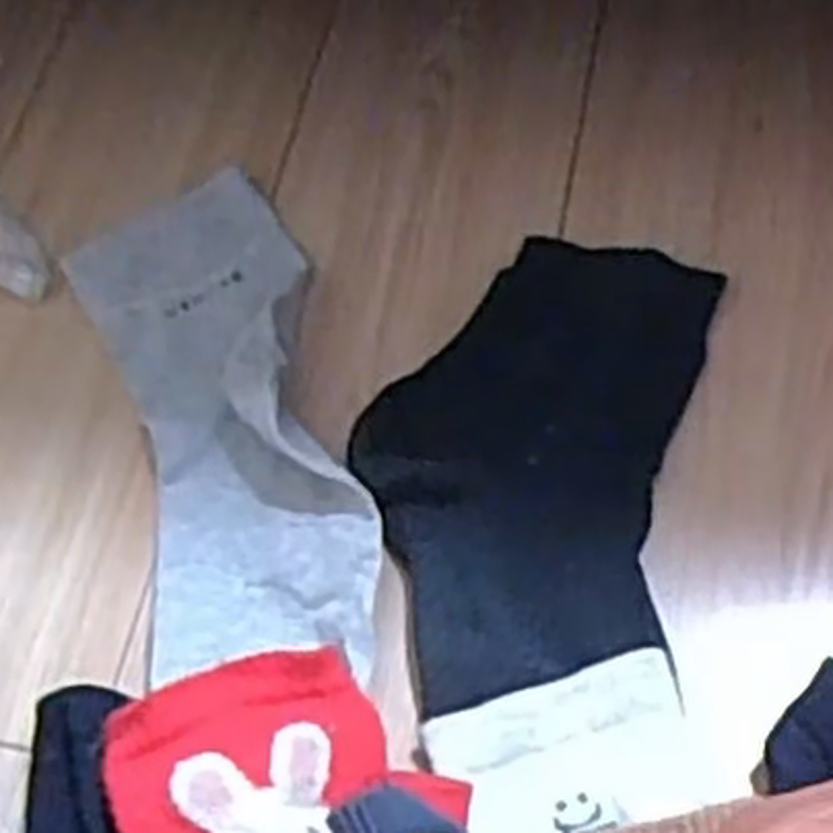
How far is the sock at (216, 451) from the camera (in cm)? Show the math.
Endpoints: (255, 186), (358, 677)
Real size ≈ 18.6 cm
Size in pixels = √((358 - 255)² + (677 - 186)²) = 502 px
Focal length ≈ 1420 px
Depth = focal length · real size / size in pixels = 1420 · 18.6 / 502 = 52.6 cm
